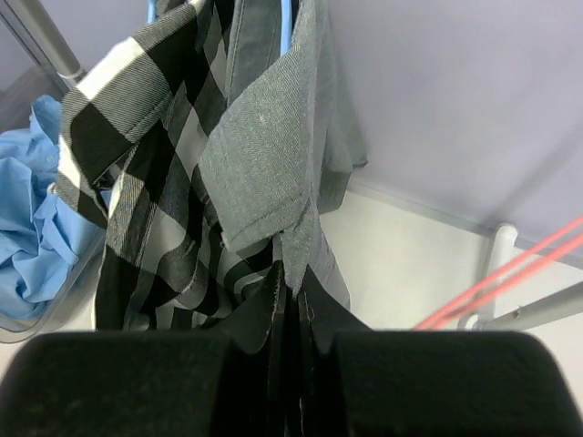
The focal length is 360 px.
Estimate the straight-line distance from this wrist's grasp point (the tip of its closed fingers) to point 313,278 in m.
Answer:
0.030

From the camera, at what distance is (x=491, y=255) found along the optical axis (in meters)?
0.555

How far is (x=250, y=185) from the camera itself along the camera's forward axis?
13.1 centimetres

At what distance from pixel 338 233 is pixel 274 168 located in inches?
18.68

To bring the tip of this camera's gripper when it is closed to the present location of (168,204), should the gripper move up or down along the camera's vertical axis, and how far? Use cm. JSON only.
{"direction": "up", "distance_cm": 3.1}

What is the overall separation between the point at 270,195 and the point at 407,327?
1.523 ft

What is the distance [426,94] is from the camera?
0.423 meters

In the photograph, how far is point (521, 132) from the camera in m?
0.419

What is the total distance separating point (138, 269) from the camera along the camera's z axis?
0.723 feet

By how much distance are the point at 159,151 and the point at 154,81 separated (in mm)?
42

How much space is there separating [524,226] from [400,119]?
0.283 meters

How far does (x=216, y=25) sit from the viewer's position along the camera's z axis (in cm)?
21.8

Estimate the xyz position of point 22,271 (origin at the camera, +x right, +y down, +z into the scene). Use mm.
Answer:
(-356, 64, 460)

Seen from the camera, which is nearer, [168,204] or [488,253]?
[168,204]

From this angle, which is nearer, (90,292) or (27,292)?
(27,292)

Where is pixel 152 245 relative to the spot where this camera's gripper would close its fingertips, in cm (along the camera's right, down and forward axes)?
(-9.1, -0.4, 8.2)

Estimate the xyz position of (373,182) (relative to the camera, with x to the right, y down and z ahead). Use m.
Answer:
(0.136, -0.069, 0.618)

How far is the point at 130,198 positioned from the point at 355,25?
31.1 cm

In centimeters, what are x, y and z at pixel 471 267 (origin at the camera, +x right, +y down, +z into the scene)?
(28.1, 7.1, 56.6)

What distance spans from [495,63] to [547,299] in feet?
0.796

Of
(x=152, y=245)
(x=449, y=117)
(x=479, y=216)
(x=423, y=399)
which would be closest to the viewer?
(x=423, y=399)

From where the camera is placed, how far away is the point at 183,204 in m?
0.256

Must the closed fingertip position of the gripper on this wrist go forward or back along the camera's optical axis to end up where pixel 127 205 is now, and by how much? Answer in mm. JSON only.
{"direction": "forward", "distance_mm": 55}

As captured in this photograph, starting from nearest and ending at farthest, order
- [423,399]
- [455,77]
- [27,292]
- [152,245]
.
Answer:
[423,399], [152,245], [455,77], [27,292]

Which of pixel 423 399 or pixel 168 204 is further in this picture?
pixel 168 204

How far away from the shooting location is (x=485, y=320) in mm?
494

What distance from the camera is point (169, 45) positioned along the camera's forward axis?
0.623 feet
